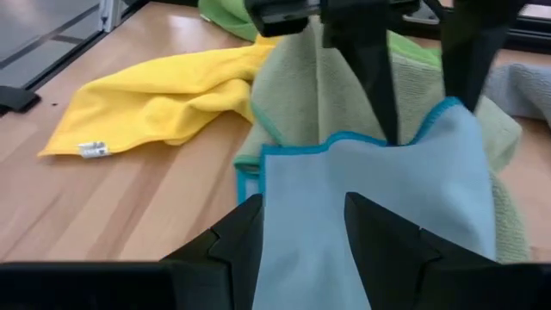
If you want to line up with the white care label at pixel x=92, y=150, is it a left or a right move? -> That's left.
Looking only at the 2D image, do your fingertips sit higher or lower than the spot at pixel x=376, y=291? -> In the 2D image, the fingertips appear higher than the spot at pixel x=376, y=291.
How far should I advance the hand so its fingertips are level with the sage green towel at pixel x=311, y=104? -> 12.6 centimetres from the fingertips.
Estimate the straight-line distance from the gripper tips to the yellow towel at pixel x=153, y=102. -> 21.6 centimetres away.
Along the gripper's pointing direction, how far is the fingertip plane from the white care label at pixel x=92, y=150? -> It's 12.5 centimetres.
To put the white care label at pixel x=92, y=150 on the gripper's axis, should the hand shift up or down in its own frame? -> The gripper should go down.
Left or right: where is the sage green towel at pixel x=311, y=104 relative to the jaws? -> I'm going with right.
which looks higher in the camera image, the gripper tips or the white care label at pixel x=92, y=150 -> In the camera image, the white care label at pixel x=92, y=150 appears higher than the gripper tips.
